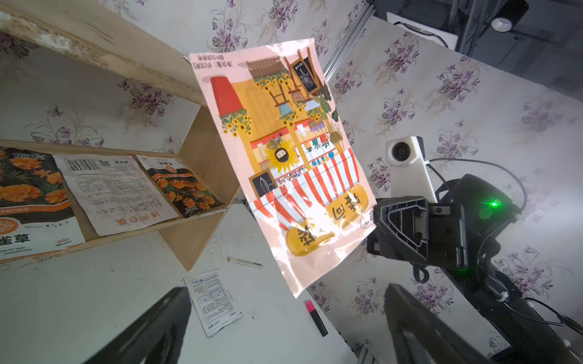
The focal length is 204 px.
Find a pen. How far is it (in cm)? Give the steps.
Position in the image: (245, 262)
Edge pixels: (227, 258), (263, 267)
Span in the image = sqrt((263 - 227)**2 + (267 - 258)**2) = 37 px
True span ~ 13.0 cm
Depth = focal length * true span / span in the image = 204 * 13.0 / 37 = 71.7 cm
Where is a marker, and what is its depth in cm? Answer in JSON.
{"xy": [314, 317], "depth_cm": 68.1}
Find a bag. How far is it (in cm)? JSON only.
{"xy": [290, 158], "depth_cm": 18.6}
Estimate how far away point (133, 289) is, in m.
0.435
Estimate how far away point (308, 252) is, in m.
0.172
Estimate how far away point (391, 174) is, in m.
0.273
